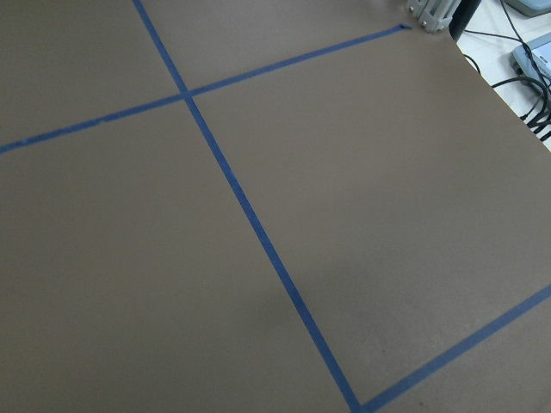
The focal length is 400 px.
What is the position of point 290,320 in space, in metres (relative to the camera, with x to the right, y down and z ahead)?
(0.014, 0.112, 0.385)

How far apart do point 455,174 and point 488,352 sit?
20.7 centimetres

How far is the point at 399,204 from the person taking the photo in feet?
1.505

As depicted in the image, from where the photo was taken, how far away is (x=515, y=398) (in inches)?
14.90

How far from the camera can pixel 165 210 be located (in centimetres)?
41.8

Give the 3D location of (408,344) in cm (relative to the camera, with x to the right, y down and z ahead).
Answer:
(12.9, 13.6, 38.9)

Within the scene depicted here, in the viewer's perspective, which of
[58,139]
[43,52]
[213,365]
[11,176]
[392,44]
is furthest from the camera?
[392,44]

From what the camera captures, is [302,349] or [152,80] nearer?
[302,349]

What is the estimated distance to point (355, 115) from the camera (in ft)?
1.671

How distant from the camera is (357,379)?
0.369 metres

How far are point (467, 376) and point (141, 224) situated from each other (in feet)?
1.160

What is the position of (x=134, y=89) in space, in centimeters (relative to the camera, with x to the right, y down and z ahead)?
(-17.2, -14.1, 48.3)

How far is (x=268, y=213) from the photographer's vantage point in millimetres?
432

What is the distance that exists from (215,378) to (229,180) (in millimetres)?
203

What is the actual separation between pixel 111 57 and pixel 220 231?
10.77 inches

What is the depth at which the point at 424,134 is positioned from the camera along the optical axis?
510mm

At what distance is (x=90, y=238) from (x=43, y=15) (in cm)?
32.9

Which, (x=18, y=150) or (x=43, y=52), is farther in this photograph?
(x=43, y=52)

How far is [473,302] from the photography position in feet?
1.368

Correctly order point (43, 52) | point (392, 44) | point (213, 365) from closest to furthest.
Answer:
point (213, 365)
point (43, 52)
point (392, 44)

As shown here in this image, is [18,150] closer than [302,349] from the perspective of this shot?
No

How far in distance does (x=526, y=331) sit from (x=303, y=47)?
43.7 cm

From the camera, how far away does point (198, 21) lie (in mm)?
548
